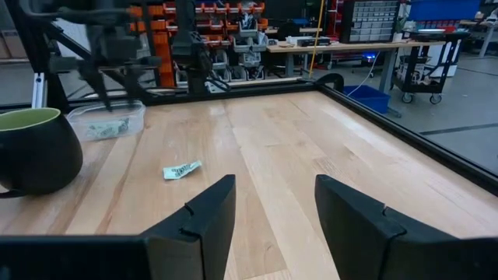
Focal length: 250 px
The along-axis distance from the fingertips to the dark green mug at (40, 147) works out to 0.200 m.
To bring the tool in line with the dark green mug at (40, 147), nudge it left.
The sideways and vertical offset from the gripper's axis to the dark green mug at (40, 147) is 0.279 m left and 0.065 m down.
